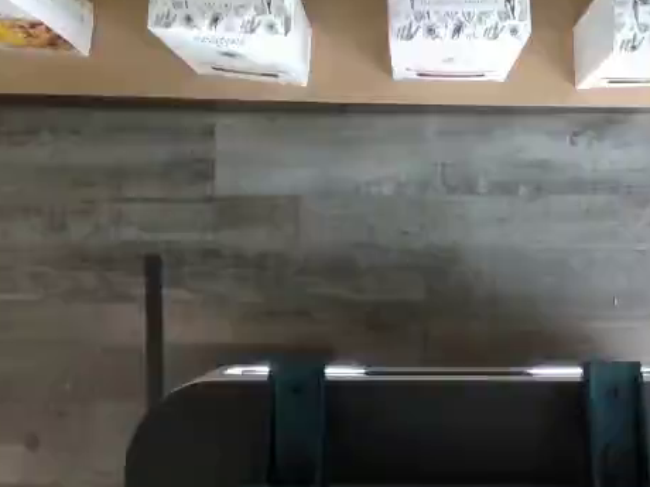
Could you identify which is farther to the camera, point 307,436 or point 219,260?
point 219,260

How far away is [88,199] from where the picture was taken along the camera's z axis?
1022 millimetres

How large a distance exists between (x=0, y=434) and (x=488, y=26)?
724 millimetres

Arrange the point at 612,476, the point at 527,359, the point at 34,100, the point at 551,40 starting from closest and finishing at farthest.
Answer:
the point at 612,476 → the point at 551,40 → the point at 527,359 → the point at 34,100

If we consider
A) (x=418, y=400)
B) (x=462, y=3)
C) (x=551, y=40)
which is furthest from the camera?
(x=551, y=40)

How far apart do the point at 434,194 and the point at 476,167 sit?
0.191 ft

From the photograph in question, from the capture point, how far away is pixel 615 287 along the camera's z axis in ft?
3.140

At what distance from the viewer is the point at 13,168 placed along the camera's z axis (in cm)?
103.1

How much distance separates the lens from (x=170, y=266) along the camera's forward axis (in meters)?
1.011

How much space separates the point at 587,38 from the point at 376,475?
1.556 feet

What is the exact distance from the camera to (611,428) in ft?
1.973

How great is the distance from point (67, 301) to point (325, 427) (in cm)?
50.3

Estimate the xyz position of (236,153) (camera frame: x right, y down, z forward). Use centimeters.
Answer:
(-10.3, -10.6, 100.7)

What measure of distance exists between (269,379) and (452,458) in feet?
0.496

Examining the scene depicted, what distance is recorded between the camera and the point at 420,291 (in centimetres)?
97.9

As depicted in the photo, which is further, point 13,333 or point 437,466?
point 13,333

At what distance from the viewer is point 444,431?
2.098 feet

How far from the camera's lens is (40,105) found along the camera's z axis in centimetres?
103.0

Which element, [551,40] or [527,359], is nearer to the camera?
[551,40]

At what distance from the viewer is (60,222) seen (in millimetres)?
1024

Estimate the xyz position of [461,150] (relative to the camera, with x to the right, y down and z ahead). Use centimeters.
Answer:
(15.8, -10.8, 98.0)

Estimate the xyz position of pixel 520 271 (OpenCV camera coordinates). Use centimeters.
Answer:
(22.6, 3.3, 96.8)

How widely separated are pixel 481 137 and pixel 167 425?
0.507m
